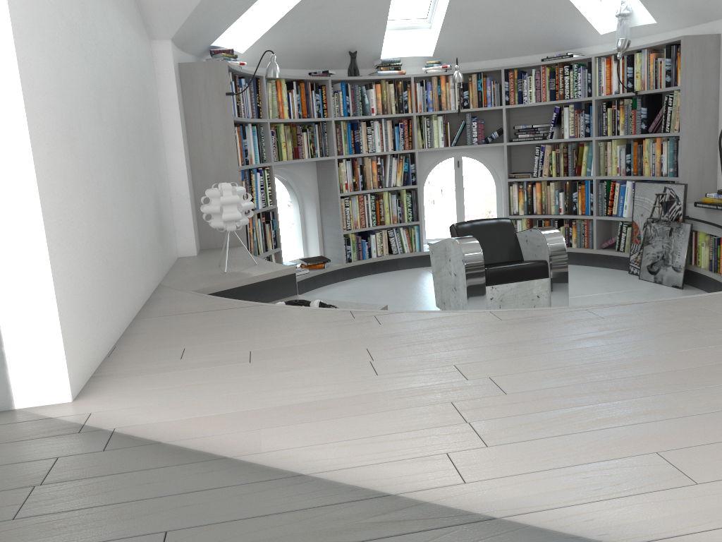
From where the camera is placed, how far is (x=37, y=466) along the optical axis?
1.49 metres

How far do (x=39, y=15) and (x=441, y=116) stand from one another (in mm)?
5108

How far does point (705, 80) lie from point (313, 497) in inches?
206

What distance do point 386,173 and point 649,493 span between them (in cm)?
564

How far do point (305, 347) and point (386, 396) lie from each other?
0.55 m

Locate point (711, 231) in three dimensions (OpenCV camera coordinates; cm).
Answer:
(276, -16, 492)

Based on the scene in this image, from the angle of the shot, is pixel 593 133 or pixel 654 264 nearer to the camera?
pixel 654 264

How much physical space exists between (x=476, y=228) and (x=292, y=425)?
3623 millimetres

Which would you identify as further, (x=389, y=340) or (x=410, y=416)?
(x=389, y=340)

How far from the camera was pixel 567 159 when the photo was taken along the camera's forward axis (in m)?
6.32

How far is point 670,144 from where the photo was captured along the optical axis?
5.40 metres

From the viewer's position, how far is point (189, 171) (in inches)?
178

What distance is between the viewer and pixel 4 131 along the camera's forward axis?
1.74m

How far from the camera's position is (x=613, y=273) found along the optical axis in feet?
19.5

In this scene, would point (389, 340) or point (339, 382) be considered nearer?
point (339, 382)

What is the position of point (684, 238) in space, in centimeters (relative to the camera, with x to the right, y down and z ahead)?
(268, -11, 518)

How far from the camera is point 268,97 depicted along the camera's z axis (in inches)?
220

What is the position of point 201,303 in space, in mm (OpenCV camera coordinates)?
(-767, 247, 3001)

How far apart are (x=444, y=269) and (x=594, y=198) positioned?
2214 mm

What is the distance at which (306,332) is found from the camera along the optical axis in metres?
2.41

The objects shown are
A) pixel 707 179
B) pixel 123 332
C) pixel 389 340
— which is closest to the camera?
pixel 389 340

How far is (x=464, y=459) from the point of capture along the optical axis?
1378 mm

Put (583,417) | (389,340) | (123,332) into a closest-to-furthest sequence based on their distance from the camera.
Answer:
(583,417), (389,340), (123,332)
